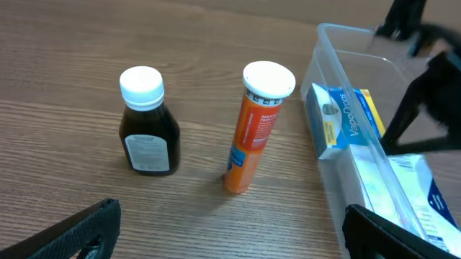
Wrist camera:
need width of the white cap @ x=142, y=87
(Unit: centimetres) Somewhere near 2.9 centimetres.
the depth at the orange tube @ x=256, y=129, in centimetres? About 16.6 centimetres.
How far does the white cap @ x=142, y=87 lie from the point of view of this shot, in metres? That's 0.162 metres.
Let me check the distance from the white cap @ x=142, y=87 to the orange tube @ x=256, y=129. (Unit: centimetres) About 8.5 centimetres, straight-line.
